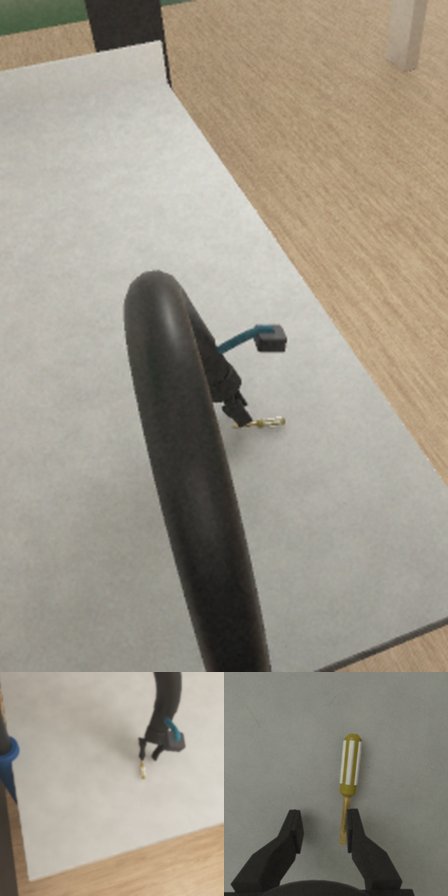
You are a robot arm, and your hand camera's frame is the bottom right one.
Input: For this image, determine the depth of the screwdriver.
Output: 5.0 inches
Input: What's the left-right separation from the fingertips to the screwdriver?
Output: 0.7 inches to the right
